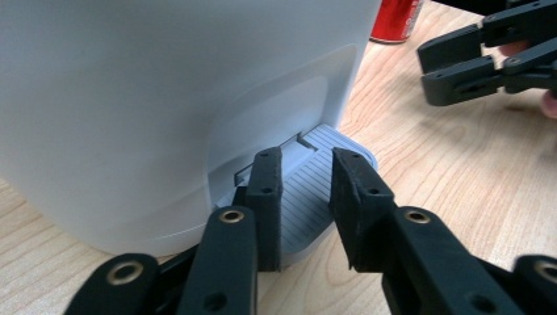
the pedal at <309, 197> depth value - 0.13m
the spot at pixel <273, 264> depth value - 0.08m
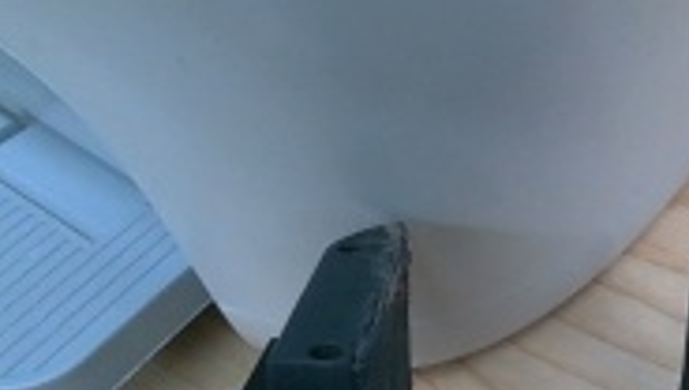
the spot at pixel <447, 373> depth value - 0.14m
the spot at pixel <380, 294> depth value - 0.08m
